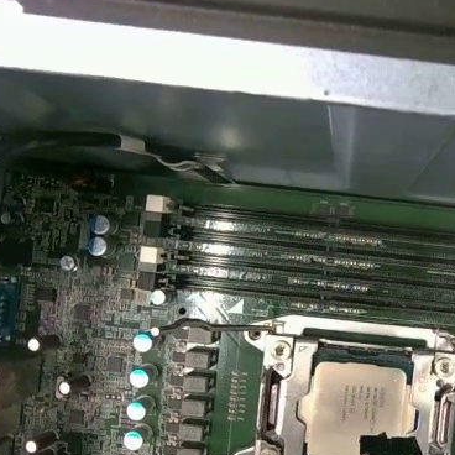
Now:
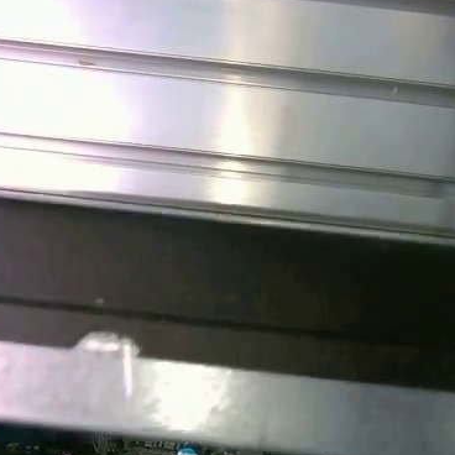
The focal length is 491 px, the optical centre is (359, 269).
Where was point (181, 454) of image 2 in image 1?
[137, 340]
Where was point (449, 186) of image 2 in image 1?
hidden
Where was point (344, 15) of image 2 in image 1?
out of view
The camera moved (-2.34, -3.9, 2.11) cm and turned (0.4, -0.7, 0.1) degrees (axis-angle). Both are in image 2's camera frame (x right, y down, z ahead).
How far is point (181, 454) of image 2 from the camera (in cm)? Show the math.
In image 1: (137, 340)
Lens distortion: small
Corrected for the turn = (137, 340) rotated by (-0.4, 0.7, -0.1) degrees = (144, 343)
Parallax in y = 343 − 454 = -111 px
Pixels from centre = 343 − 269 = 74 px
Depth = (focal length × move down − pixels from centre × move ahead) / parallax = (491 × (-3.9) − 74 × 2.11) / (-111) = (-1914.9 − 156.14) / (-111) = -2071.04 / (-111) = 18.7 cm
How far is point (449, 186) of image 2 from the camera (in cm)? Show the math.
In image 1: hidden, so can't triangulate
Estimated depth ≈ 21.7 cm
